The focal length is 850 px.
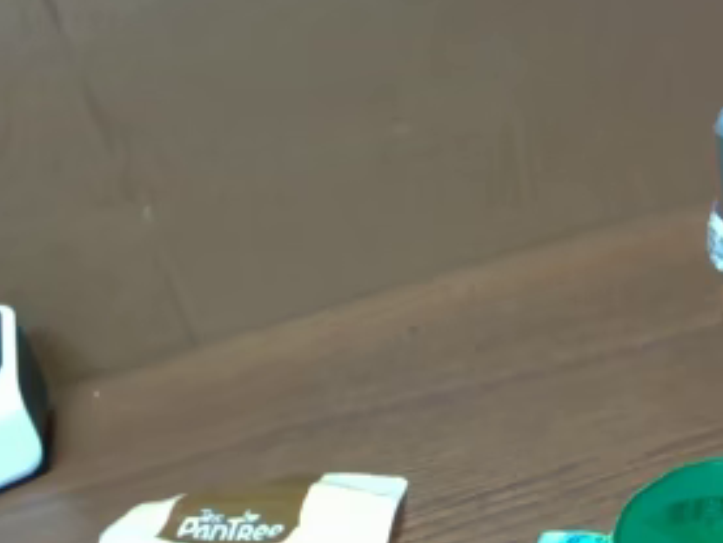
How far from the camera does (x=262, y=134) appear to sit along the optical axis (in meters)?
0.59

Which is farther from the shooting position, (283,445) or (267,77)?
(267,77)

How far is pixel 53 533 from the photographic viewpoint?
1.529 feet

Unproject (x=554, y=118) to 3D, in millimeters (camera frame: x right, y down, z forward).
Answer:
(129, -102, 591)

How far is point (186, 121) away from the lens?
0.59 m

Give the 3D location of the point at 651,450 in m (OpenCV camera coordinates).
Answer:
(0.130, 0.081, 0.385)

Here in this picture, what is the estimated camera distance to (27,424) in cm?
52.0

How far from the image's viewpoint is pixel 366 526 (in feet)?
1.23

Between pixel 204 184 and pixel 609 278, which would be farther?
pixel 204 184

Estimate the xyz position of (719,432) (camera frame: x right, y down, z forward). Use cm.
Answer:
(15.8, 7.2, 38.4)

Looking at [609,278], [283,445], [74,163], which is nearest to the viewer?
[283,445]

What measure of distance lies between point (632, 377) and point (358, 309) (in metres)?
0.23

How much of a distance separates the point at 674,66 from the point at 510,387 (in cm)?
25.7

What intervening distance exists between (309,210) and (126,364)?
195 millimetres

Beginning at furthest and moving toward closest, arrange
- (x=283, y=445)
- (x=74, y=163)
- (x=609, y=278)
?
(x=74, y=163), (x=609, y=278), (x=283, y=445)

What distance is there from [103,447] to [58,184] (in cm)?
19.6

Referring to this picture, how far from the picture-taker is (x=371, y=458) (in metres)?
0.44

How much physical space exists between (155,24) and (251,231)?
0.15m

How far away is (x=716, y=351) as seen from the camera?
1.448 ft

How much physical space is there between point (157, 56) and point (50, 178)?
0.12 m

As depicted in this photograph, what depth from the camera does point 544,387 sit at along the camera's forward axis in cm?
45.8

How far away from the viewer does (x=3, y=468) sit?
1.714ft

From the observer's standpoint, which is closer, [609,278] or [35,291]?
[609,278]
